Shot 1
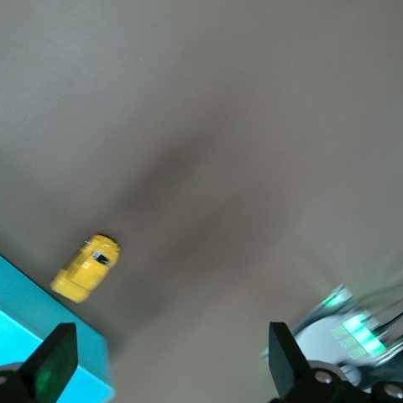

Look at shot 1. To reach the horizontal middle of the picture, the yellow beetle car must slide right.
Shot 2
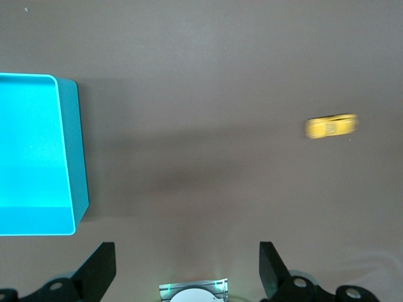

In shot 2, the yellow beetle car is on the right.
